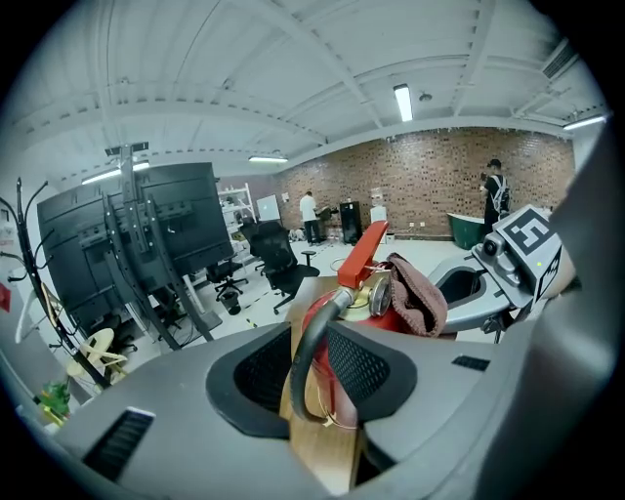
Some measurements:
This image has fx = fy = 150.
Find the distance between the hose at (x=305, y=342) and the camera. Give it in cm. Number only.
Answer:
10.1
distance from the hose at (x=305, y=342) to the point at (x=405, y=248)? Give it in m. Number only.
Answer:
3.411
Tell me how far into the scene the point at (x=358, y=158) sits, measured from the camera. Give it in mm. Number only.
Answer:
3267
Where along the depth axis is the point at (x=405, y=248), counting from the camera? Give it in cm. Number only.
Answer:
280.1
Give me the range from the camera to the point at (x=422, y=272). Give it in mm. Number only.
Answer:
1879
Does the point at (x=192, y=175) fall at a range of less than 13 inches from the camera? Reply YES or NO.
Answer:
NO.
